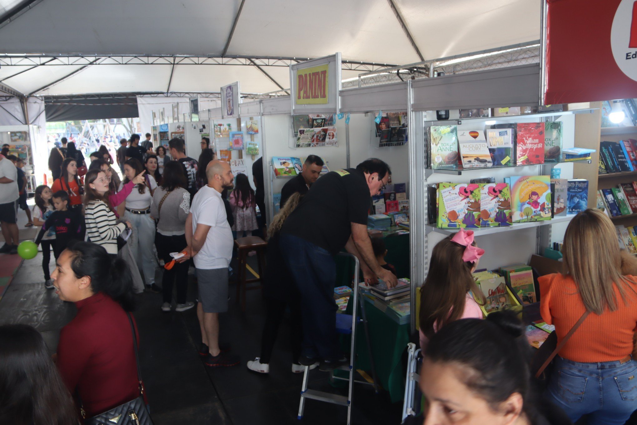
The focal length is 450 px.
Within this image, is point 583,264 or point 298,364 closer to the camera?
point 583,264

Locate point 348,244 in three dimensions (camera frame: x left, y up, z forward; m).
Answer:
(-0.20, -0.21, 3.01)

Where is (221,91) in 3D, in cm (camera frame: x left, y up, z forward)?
(142, 176, 662)

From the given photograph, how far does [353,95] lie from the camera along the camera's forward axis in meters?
3.33

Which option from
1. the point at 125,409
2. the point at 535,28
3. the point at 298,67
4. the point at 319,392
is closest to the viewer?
the point at 125,409

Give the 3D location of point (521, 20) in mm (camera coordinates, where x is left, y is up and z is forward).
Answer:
(-3606, 3412, 8039)

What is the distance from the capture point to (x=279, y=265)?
9.66 ft

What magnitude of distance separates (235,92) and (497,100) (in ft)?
14.5

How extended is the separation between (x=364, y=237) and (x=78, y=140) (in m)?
21.1

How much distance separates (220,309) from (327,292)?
113 centimetres

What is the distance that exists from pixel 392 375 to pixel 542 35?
1924 mm

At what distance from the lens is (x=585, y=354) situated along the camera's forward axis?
5.78 ft

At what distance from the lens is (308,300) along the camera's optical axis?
2611mm

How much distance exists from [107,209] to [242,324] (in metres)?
1.59

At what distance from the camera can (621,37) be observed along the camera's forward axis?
5.46 feet

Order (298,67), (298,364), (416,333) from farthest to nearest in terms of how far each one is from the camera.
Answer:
(298,67)
(298,364)
(416,333)

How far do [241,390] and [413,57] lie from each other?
376 inches

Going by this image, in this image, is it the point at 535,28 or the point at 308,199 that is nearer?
the point at 308,199

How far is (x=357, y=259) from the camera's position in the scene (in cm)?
257

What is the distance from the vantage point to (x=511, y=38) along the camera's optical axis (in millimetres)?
8914

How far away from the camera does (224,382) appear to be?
10.9 feet

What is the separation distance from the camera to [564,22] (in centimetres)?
185

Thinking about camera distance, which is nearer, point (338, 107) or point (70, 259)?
point (70, 259)
